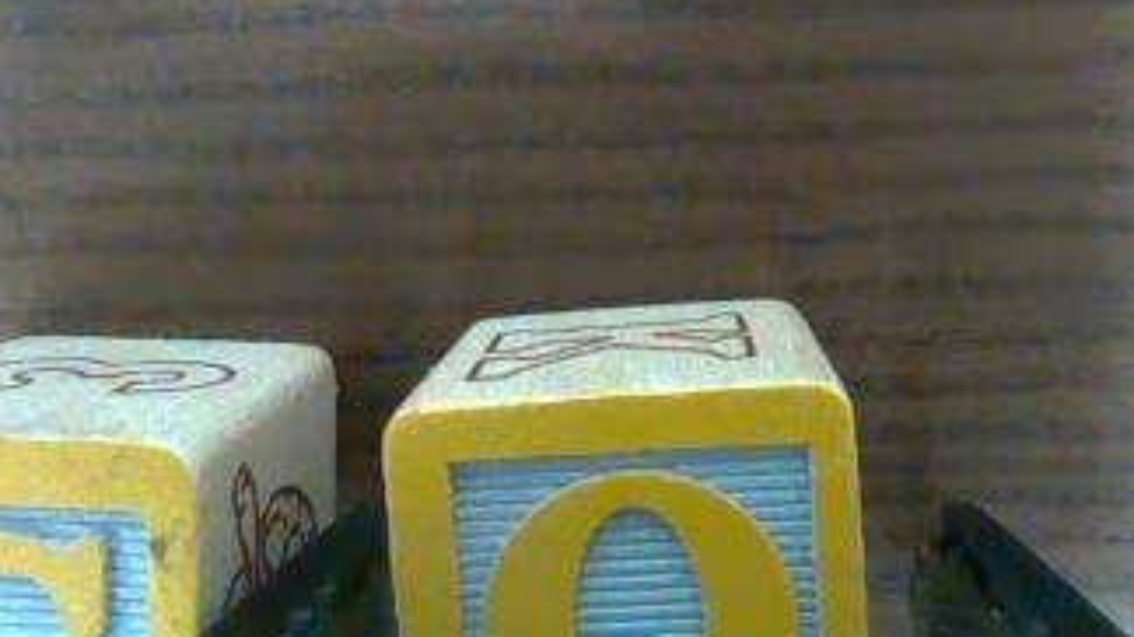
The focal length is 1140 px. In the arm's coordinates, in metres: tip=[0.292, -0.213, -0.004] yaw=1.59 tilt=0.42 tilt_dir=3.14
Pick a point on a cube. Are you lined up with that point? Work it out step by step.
Cube: pixel (624, 488)
Spot straight below the gripper: (641, 571)
Error right in the picture: about -0.001 m
Error up in the picture: about 0.015 m
Picture right, in the arm's axes = (cos(yaw), sin(yaw)) = (cos(1.59), sin(1.59)) = (-0.019, 1.000)
Picture up, in the arm's axes = (-sin(yaw), cos(yaw)) = (-1.000, -0.019)
Move = error right * picture right + error up * picture up = -0.001 * (-0.019, 1.000) + 0.015 * (-1.000, -0.019) = (-0.015, -0.001) m
Goal = tip + move = (0.292, -0.213) + (-0.015, -0.001) = (0.277, -0.214) m
Length of the move = sqrt((-0.015)^2 + (-0.001)^2) = 0.015 m
Lined up (within 0.02 m)? 0.015 < 0.02, so yes
